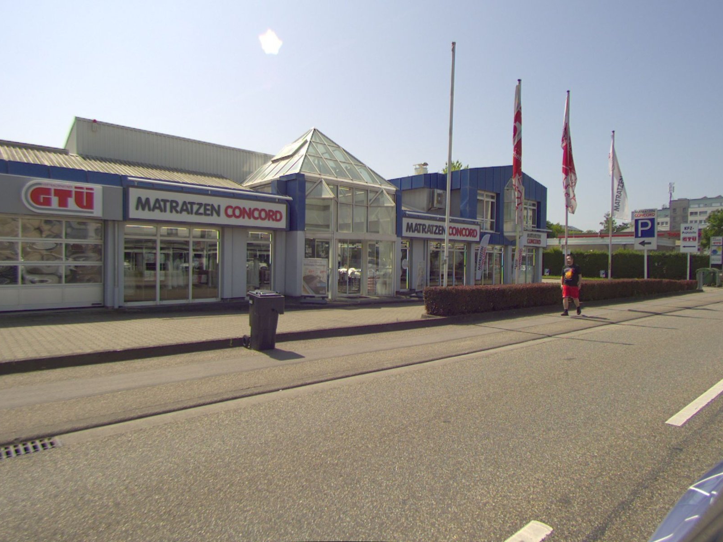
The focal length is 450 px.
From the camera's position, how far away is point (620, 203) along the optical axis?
1986 centimetres

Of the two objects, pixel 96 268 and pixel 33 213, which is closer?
pixel 33 213

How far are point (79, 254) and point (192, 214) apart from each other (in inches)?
231

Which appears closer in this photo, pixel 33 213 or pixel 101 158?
pixel 33 213

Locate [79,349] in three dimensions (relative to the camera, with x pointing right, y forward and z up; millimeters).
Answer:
(-4397, 6826, -1183)

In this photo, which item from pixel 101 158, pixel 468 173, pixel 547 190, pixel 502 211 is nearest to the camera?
pixel 101 158

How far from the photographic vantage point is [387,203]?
62.2 ft

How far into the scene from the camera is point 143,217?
42.2ft

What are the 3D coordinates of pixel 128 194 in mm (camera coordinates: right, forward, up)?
(-6672, 12529, 2102)

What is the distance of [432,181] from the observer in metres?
25.2

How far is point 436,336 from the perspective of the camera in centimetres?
930

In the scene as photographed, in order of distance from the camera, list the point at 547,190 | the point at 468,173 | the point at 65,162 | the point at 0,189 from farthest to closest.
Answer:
the point at 547,190
the point at 468,173
the point at 65,162
the point at 0,189

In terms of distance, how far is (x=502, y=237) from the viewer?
27.0 metres

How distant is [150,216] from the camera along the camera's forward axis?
12986 mm

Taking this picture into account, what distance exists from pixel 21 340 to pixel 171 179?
9.49 m

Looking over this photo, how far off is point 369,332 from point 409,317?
306 cm

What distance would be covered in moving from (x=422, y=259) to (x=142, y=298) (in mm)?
11051

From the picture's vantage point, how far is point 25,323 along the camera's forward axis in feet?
33.0

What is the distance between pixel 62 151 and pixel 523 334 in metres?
16.6

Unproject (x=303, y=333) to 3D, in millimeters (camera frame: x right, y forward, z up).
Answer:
(-1072, 8256, -1108)

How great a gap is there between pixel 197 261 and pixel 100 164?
193 inches

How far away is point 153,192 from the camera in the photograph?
13023 millimetres

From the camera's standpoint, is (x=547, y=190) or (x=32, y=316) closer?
(x=32, y=316)
